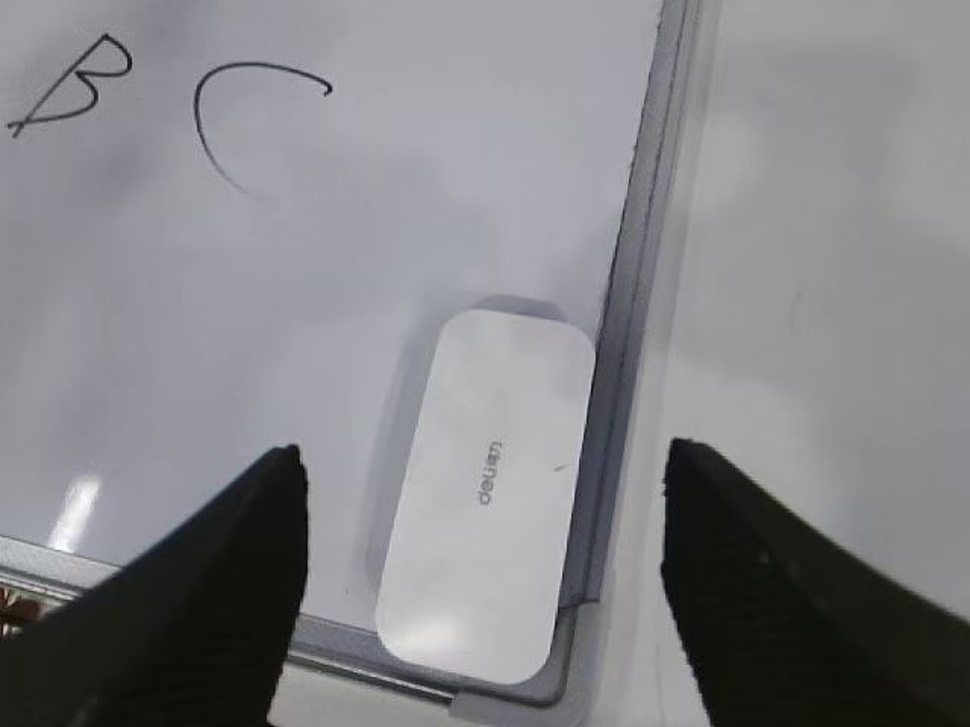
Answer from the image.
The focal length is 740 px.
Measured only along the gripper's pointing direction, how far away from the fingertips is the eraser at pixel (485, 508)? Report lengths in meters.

0.111

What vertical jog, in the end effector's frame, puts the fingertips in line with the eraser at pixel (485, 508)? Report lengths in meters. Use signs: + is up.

-0.089

